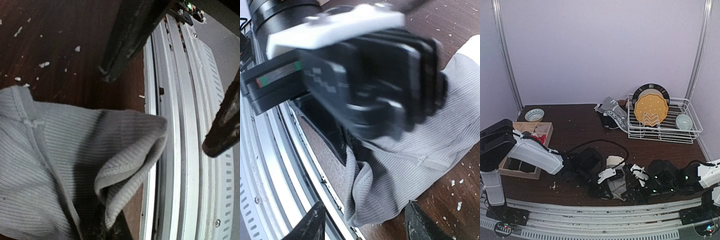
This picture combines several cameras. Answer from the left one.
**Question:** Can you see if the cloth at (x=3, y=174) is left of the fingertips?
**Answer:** Yes.

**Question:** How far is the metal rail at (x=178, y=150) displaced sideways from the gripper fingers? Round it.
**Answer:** Right: 7 cm.

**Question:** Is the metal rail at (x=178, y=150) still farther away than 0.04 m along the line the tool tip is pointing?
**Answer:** Yes.

